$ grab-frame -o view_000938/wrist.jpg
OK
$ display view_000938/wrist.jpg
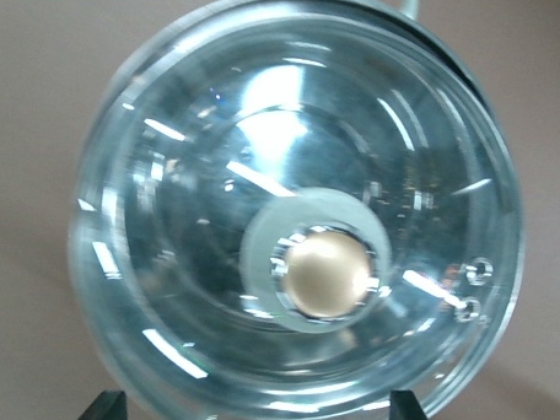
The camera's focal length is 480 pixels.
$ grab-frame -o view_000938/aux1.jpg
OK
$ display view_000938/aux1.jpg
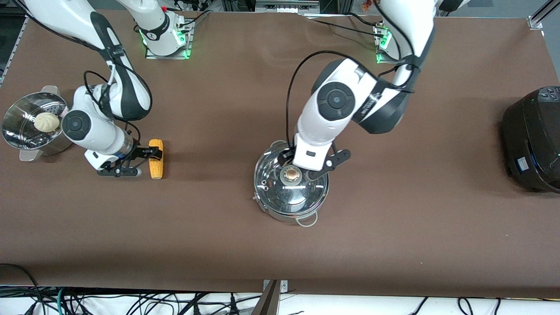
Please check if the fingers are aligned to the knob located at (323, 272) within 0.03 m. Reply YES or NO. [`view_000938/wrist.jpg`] NO.
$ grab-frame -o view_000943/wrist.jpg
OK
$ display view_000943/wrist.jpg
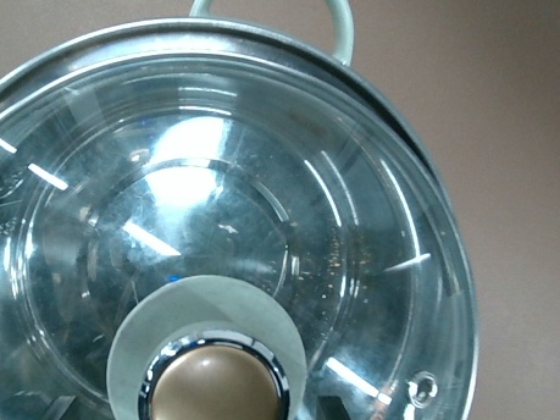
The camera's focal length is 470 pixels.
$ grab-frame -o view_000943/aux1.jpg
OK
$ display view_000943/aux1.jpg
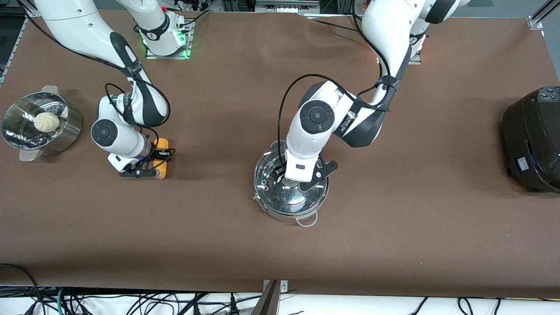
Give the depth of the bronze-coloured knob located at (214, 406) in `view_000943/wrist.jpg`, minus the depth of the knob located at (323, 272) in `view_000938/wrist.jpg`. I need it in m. -0.057 m.
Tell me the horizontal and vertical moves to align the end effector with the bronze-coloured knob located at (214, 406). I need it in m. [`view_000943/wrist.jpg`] Right 0.006 m, up 0.016 m.
